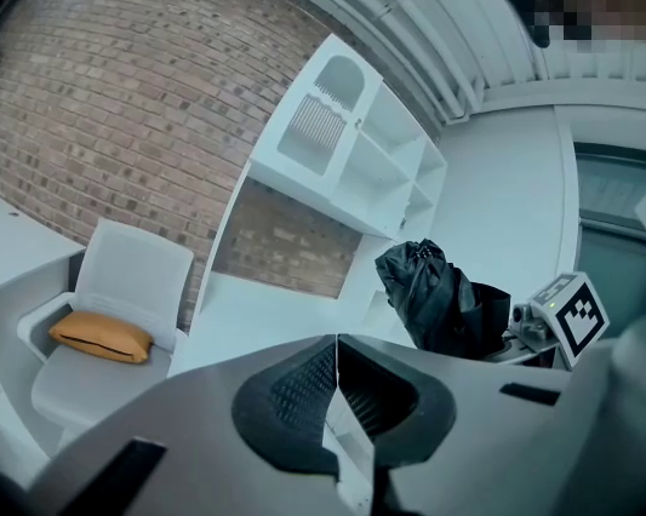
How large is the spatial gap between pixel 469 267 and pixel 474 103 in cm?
122.4

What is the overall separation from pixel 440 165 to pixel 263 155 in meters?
1.09

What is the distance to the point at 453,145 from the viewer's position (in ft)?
3.97

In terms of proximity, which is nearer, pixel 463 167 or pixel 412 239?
pixel 412 239

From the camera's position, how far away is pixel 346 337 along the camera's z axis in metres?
0.10

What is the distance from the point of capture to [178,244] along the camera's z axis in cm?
67.9

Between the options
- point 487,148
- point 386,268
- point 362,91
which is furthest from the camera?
point 487,148

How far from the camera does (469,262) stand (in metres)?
0.95

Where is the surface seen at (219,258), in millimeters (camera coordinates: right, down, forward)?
(-463, 6, 774)

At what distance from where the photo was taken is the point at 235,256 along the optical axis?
80.6cm

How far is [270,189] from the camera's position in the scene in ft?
2.65

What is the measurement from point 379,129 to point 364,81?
363mm

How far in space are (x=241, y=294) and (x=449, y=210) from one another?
4.702ft

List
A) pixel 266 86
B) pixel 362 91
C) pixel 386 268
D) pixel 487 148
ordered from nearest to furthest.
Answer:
pixel 386 268 < pixel 362 91 < pixel 266 86 < pixel 487 148

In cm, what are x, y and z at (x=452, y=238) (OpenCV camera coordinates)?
(88.7, -13.1, 108.3)

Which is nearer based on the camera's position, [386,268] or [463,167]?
[386,268]

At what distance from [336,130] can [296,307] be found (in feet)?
2.55

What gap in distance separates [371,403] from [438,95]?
1818 millimetres

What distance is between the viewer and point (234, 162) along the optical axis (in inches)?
28.01

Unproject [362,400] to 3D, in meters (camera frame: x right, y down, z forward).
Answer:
(0.020, 0.077, 0.084)

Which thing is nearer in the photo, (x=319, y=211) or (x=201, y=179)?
(x=201, y=179)

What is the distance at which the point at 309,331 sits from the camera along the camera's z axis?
2.337ft

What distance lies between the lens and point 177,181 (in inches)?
24.39
